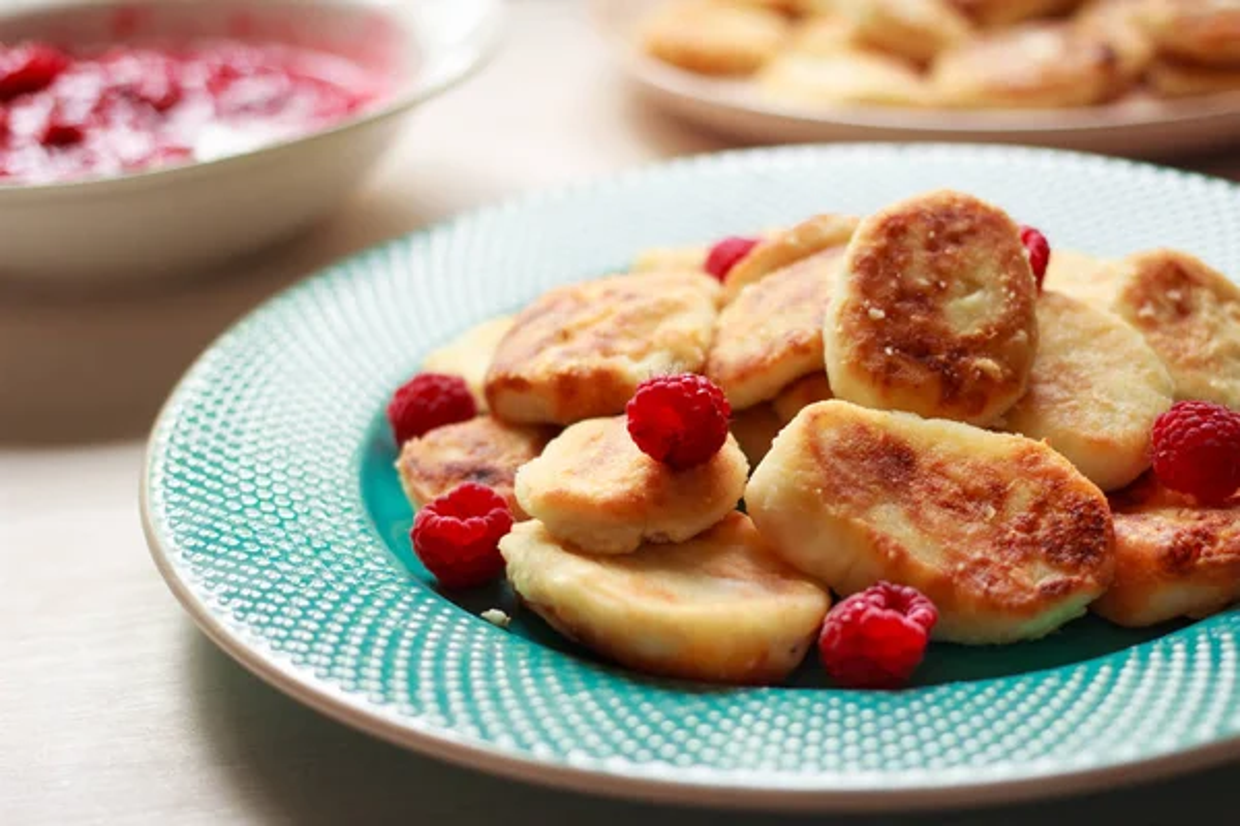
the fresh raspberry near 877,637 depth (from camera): 37.8 centimeters.
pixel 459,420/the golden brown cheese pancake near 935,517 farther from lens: Pixel 459,420.
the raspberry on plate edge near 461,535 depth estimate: 41.5 centimeters.
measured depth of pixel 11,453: 52.5 centimeters.
